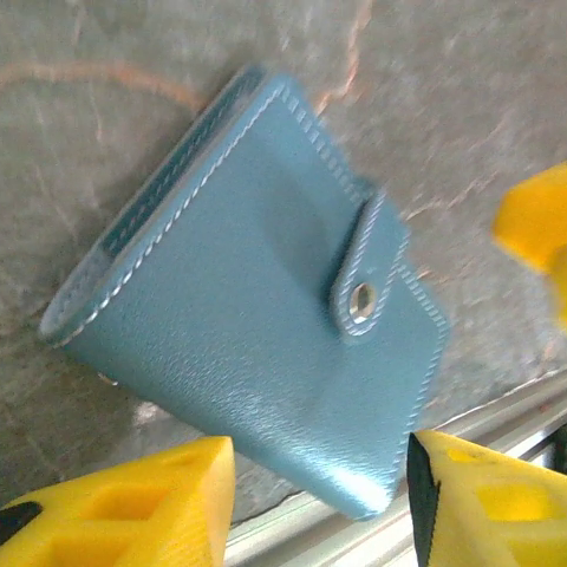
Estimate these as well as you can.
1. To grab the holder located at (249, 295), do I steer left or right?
Left
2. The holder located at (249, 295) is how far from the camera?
0.101m
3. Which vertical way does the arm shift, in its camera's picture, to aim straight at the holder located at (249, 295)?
Up
